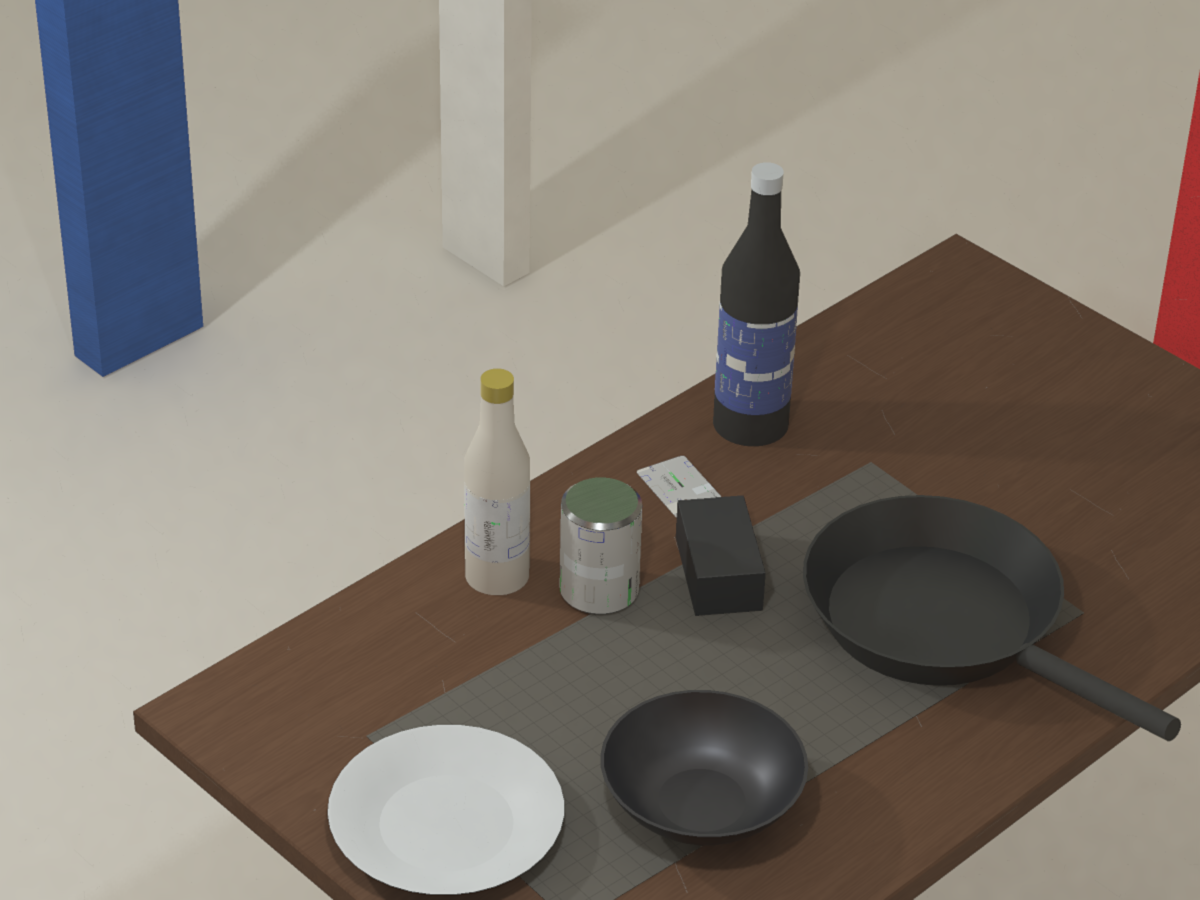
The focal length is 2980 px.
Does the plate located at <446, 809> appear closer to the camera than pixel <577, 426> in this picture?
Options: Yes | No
Yes
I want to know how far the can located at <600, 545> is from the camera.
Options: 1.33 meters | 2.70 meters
2.70 meters
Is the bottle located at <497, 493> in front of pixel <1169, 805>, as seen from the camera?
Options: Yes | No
Yes
